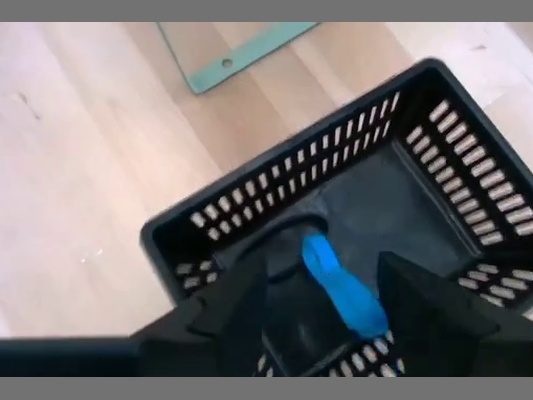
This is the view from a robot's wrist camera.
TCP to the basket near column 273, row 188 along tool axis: 6.6 centimetres.
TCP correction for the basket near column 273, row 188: Left: 2.1 centimetres / up: 0.5 centimetres.
